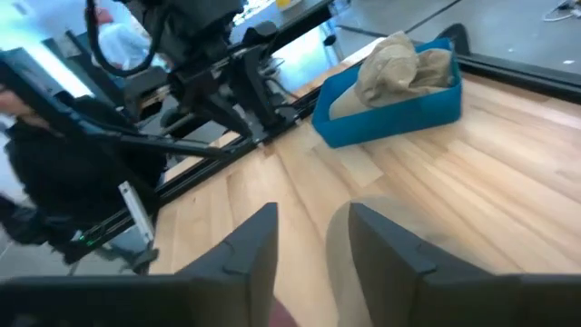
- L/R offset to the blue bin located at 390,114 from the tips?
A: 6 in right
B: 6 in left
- A
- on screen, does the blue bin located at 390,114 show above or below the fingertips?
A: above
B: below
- A
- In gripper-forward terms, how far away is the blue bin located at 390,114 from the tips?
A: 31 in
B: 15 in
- B
